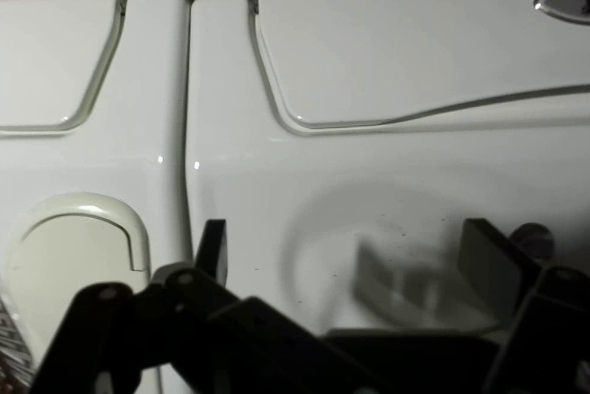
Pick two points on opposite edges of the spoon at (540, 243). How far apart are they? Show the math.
Physical span ≈ 3.3 cm
Edges: (518, 227), (554, 253)
Apparent span = √((554 - 518)² + (253 - 227)²) = 44 px
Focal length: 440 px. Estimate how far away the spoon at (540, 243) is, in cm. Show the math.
Distance from the camera = focal length × physical span / apparent span = 440 × 3.3 / 44 = 33.0 cm
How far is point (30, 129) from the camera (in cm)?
38.9
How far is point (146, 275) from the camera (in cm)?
39.7
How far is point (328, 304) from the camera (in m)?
0.394
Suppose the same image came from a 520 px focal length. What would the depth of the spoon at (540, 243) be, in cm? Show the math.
Distance from the camera = focal length × physical span / apparent span = 520 × 3.3 / 44 = 39.0 cm
